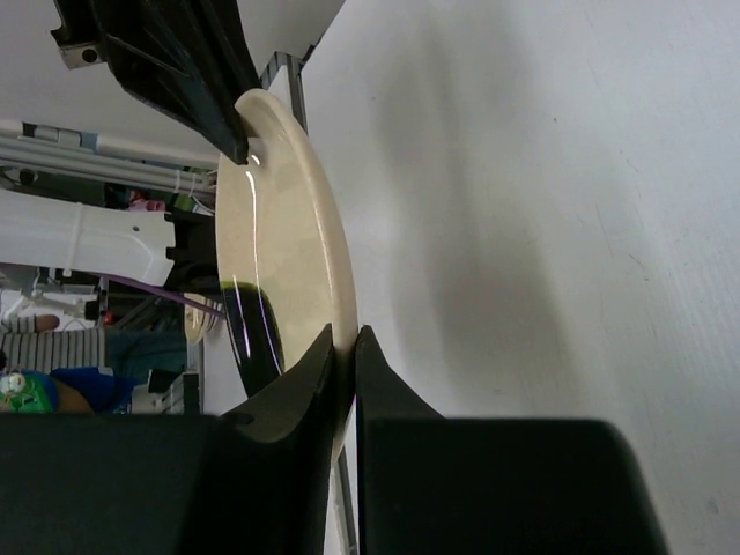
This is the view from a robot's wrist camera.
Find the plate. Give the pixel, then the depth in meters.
(x=283, y=254), 0.194 m

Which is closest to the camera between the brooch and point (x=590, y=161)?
I can't see the brooch here.

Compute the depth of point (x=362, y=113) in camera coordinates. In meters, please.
0.457 m

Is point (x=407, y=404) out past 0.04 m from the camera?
yes

